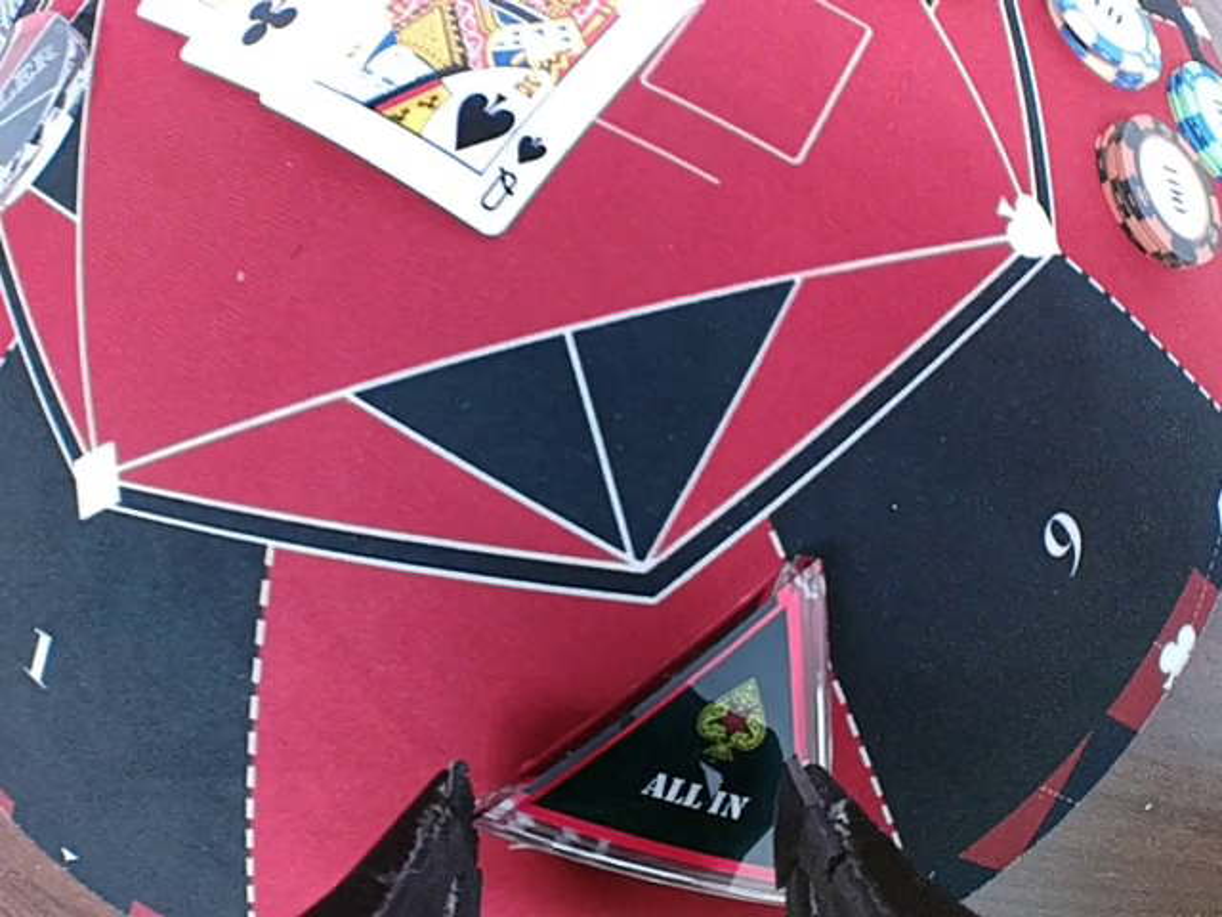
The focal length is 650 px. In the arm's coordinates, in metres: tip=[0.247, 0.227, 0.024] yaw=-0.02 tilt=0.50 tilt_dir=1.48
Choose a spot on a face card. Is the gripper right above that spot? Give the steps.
Face card: pixel (464, 96)
Where the gripper would land: (627, 773)
Error right in the image ≈ -0.028 m
Error up in the image ≈ 0.122 m
Image right, in the arm's axes = (cos(yaw), sin(yaw)) = (cos(-0.02), sin(-0.02)) = (1.000, -0.020)
Image up, in the arm's axes = (-sin(yaw), cos(yaw)) = (0.020, 1.000)
Move = error right · image right + error up · image up = -0.028 · (1.000, -0.020) + 0.122 · (0.020, 1.000) = (-0.026, 0.123) m
Target = tip + move = (0.247, 0.227) + (-0.026, 0.123) = (0.221, 0.350) m
Distance to move = √((-0.026)² + 0.123²) = 0.126 m
Lined up (within 0.02 m)? 0.126 ≥ 0.02, so no
